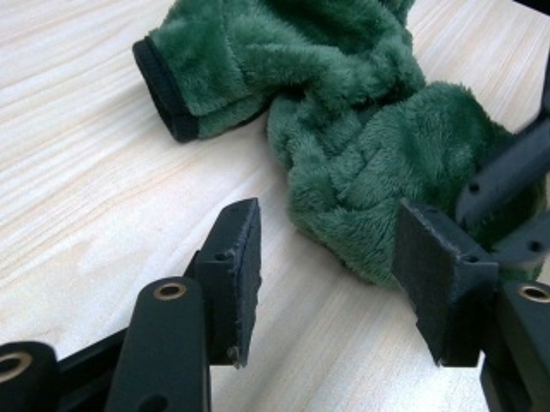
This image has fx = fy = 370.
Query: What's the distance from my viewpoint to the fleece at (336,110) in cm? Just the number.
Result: 16.6
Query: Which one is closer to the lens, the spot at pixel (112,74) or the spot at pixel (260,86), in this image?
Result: spot at pixel (260,86)
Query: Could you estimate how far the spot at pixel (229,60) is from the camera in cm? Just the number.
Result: 17.6
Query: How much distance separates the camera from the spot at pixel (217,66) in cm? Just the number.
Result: 17.7
